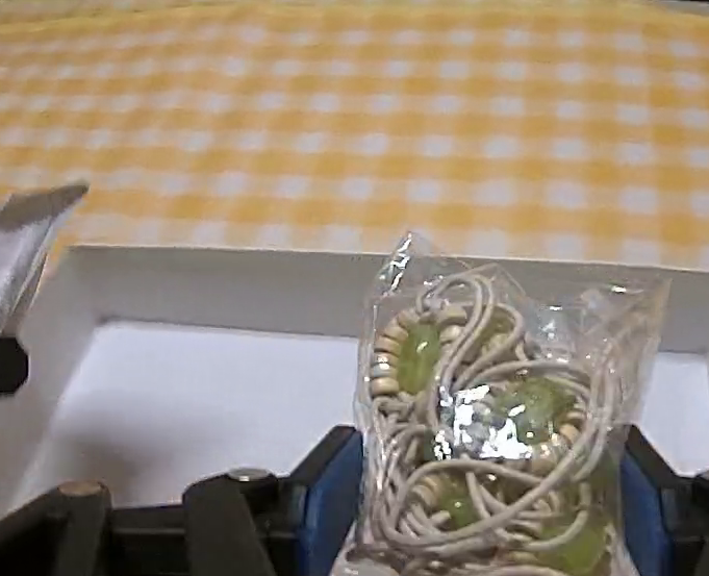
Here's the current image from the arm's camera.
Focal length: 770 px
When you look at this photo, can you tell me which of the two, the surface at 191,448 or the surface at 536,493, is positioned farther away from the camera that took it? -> the surface at 191,448
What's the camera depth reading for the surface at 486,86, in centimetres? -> 48.1 cm
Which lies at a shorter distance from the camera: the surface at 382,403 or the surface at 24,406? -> the surface at 382,403
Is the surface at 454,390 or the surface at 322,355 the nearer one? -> the surface at 454,390
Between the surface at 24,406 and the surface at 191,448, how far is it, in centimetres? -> 8.7 cm
